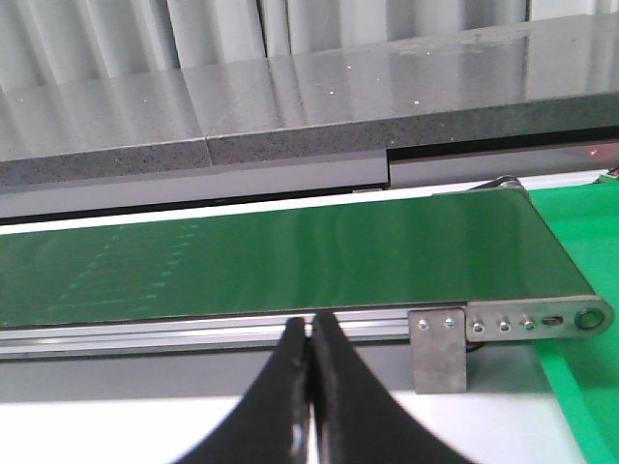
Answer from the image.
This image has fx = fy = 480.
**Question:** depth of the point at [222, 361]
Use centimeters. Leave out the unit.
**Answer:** 38.3

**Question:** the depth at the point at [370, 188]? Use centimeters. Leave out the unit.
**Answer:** 62.7

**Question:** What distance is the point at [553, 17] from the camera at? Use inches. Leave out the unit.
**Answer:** 42.3

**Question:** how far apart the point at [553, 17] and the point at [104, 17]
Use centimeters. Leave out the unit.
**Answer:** 105.7

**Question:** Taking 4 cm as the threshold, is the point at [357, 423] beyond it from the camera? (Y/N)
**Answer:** Y

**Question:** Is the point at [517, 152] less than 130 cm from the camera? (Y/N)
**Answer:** Y

